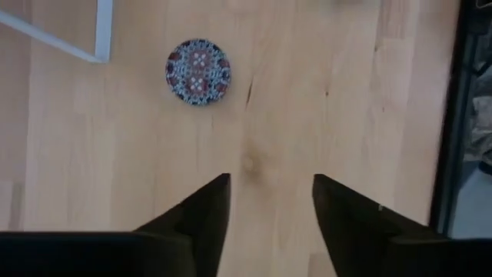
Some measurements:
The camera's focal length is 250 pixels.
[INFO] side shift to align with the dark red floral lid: left 6.0 cm
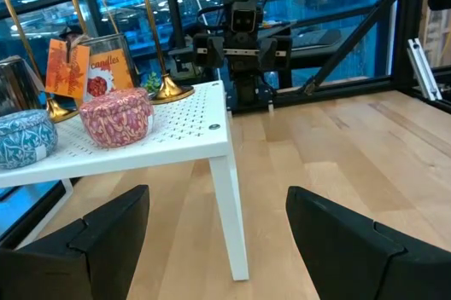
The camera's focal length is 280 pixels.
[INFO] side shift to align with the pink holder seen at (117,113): left 7.0 cm
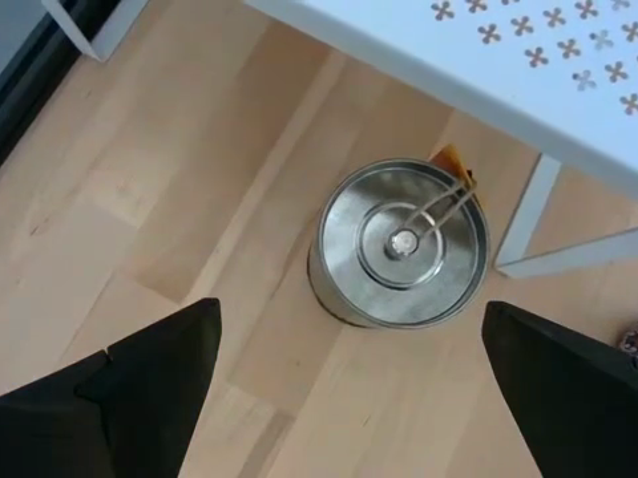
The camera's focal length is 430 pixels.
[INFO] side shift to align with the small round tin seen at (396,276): right 2.8 cm
